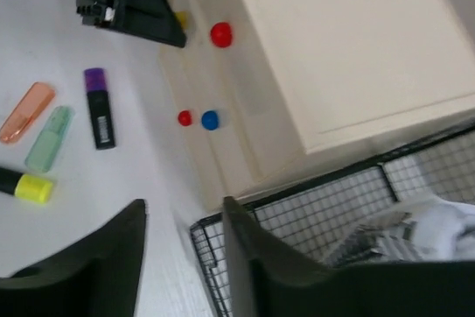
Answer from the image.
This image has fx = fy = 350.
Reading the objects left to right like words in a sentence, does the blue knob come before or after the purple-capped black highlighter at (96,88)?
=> after
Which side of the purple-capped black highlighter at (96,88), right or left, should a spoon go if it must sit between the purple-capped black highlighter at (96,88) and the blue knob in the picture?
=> right
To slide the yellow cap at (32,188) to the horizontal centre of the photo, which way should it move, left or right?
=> right
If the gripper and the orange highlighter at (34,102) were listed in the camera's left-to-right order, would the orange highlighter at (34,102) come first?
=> yes
